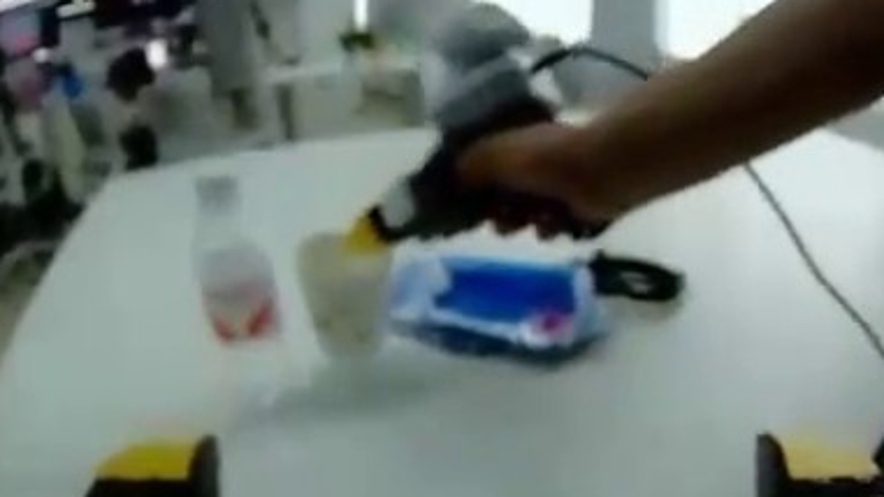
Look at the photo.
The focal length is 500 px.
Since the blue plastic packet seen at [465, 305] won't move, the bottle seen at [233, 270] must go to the right in the image to meet it.
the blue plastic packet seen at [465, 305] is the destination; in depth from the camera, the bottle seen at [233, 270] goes farther
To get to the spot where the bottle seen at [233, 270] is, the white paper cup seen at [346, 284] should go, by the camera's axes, 62 mm to the left, 12 mm up and 55 mm back.
